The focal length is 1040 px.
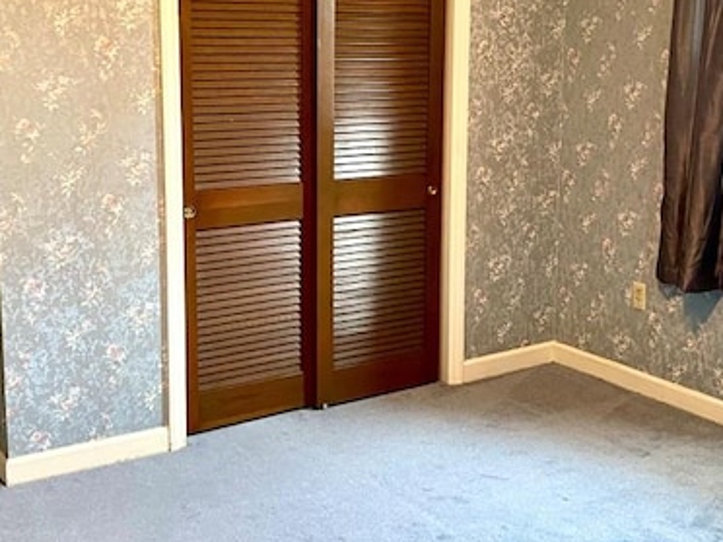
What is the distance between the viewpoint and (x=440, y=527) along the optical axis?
3253mm

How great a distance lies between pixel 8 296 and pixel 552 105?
240 cm

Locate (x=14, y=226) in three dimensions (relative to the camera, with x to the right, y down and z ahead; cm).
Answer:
(-113, -15, 342)

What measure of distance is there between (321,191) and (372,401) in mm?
910

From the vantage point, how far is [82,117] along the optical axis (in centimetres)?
345

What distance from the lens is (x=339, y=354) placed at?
4239 mm

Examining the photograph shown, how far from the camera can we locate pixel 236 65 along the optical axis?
3763mm

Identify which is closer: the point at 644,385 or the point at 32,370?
the point at 32,370

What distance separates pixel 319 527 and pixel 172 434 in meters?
0.82

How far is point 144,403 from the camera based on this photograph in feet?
12.4

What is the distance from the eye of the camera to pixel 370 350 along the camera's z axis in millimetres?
4330

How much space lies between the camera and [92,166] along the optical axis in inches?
138

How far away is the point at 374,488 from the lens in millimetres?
3518

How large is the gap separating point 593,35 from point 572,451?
1.73 metres

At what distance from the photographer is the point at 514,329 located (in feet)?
15.2

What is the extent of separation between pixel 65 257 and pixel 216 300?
63 cm

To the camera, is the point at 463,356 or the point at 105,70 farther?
the point at 463,356

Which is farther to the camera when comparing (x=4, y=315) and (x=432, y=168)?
(x=432, y=168)

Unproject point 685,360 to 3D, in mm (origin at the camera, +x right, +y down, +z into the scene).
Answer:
(1293, 356, 4158)

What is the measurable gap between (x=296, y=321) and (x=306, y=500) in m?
0.89

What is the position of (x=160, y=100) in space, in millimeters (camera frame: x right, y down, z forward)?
(-695, -592, 3579)
